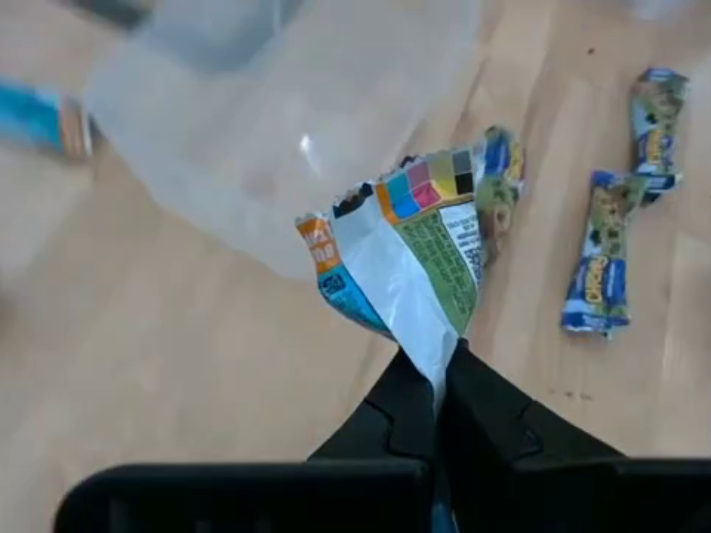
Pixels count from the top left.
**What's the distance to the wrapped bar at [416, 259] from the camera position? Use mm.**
roughly 95 millimeters

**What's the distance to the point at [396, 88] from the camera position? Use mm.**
roughly 365 millimeters

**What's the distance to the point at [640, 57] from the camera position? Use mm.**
roughly 444 millimeters

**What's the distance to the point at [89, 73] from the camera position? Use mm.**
roughly 317 millimeters

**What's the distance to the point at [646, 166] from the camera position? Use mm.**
roughly 357 millimeters

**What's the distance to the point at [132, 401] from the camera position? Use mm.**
roughly 248 millimeters

